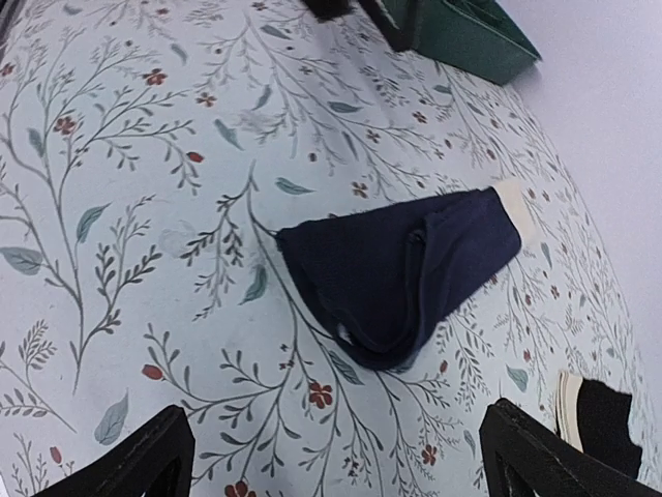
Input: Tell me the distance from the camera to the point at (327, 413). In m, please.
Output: about 0.182 m
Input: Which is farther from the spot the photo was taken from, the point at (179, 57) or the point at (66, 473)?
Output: the point at (179, 57)
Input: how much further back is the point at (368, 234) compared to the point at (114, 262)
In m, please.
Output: about 0.067 m
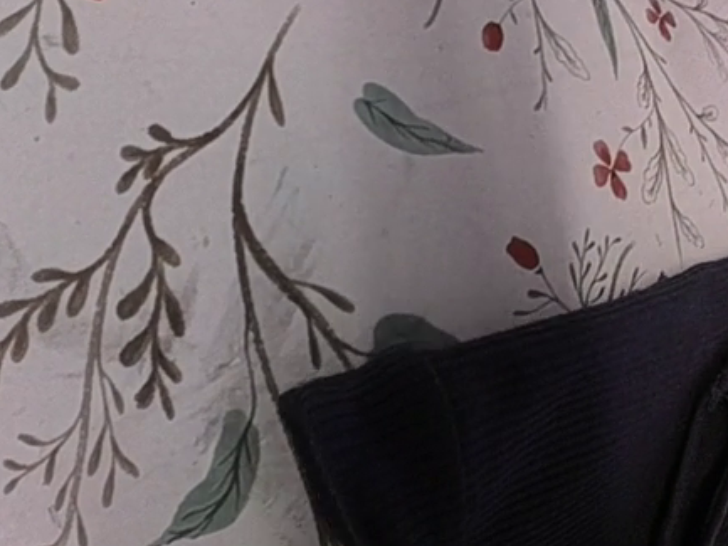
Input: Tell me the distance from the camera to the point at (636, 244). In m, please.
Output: about 0.126 m
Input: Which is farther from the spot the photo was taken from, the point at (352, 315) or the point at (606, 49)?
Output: the point at (606, 49)
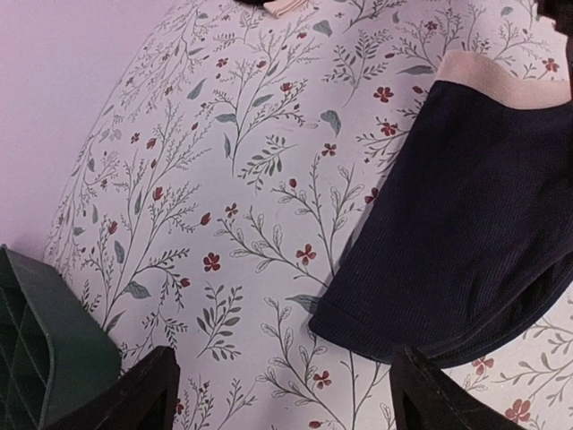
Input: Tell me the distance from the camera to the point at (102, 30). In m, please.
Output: about 0.375 m
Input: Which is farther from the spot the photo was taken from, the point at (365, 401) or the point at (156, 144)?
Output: the point at (156, 144)
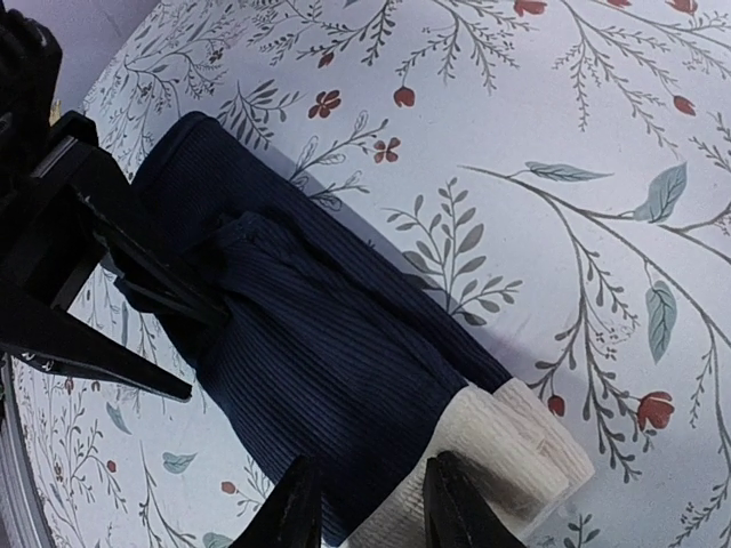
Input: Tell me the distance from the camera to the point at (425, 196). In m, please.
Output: about 0.133 m
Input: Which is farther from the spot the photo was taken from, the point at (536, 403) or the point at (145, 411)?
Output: the point at (145, 411)
